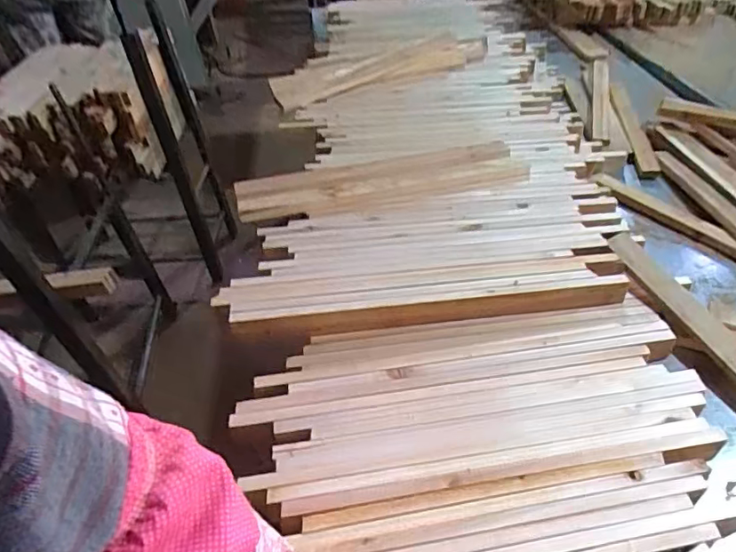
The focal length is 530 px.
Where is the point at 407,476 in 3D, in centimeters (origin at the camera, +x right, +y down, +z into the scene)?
(4.2, 20.9, 52.6)

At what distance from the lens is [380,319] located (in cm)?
70.1

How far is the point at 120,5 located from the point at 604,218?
2032 mm

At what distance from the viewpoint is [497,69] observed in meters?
1.345

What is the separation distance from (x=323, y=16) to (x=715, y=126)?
4.408ft

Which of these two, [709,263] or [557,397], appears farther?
[709,263]

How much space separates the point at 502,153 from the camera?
964 millimetres

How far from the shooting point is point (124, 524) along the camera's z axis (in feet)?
0.904

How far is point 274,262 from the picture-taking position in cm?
78.2

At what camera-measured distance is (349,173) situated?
93.8 cm

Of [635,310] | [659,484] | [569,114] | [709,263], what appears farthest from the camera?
[569,114]

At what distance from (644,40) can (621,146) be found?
2.292 feet

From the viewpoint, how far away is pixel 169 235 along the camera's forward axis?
2.187 metres

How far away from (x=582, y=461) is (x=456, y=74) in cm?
107.1

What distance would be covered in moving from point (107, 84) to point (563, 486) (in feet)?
5.660

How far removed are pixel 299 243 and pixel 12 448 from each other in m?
0.622

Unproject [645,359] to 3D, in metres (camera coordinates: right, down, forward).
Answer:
(0.349, 0.104, 0.608)

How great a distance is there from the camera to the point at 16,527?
0.215 m

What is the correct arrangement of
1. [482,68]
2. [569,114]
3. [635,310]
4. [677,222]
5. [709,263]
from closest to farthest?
[635,310]
[709,263]
[677,222]
[569,114]
[482,68]

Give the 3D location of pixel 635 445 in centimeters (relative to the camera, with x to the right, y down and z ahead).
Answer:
(29.0, 18.4, 51.7)

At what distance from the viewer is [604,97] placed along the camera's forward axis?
1339mm

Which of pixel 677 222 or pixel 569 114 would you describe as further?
pixel 569 114

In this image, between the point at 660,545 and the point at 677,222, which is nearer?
the point at 660,545
